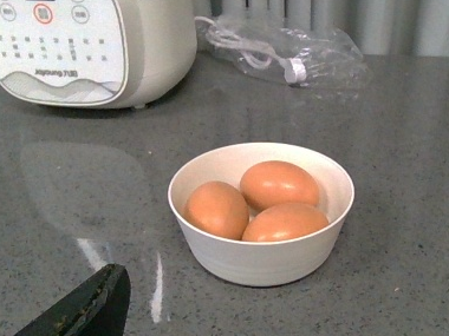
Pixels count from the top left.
Of point [74, 260] and the round white bowl at [261, 250], the shallower in depth is the round white bowl at [261, 250].
Ranking point [382, 52] and point [230, 107] by depth, the farther comes out as point [382, 52].
Relative to the camera, point [209, 157] sits at a depth of 13.2in.
The picture puts point [31, 132] at a depth of 19.4in.
From the viewpoint of this photo, point [235, 40] is 26.3in away.
